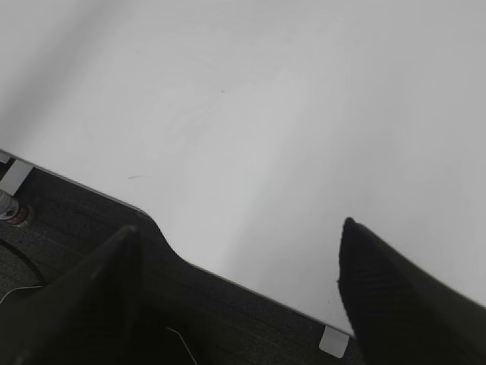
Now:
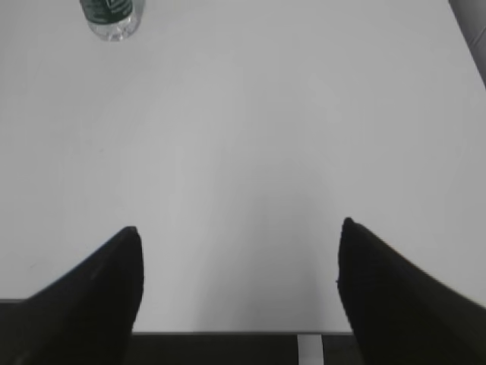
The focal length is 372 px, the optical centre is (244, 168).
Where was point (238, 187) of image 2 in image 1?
[347, 173]
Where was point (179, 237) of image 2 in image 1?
[273, 201]
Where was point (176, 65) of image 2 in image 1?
[326, 21]
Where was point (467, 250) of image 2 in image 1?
out of view
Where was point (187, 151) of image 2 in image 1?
[308, 118]
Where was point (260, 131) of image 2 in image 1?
[393, 122]
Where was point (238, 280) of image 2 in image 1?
[317, 266]
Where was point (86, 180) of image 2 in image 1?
[203, 113]
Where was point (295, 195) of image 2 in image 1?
[407, 204]
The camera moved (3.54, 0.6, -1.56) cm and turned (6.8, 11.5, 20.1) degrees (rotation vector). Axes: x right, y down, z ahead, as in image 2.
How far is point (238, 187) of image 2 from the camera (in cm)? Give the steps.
In image 1: (347, 173)
Lens distortion: small
With the camera's turn undone = (347, 173) rotated by (-6.8, -11.5, -20.1) degrees = (275, 194)
Parallax in x = 275 − 238 = 37 px
Pixels from centre = 275 − 244 = 31 px
Depth = (focal length × move right − pixels from centre × move ahead) ÷ parallax = (372 × 3.54 − 31 × (-1.56)) ÷ 37 = (1316.88 − (-48.36)) ÷ 37 = 1365.24 ÷ 37 = 36.9 cm
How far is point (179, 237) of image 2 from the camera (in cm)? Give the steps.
In image 1: (273, 201)
Lens distortion: small
With the camera's turn undone = (273, 201) rotated by (-6.8, -11.5, -20.1) degrees = (217, 246)
Parallax in x = 217 − 179 = 38 px
Pixels from centre = 217 − 244 = -27 px
Depth = (focal length × move right − pixels from centre × move ahead) ÷ parallax = (372 × 3.54 − (-27) × (-1.56)) ÷ 38 = (1316.88 − 42.12) ÷ 38 = 1274.76 ÷ 38 = 33.5 cm
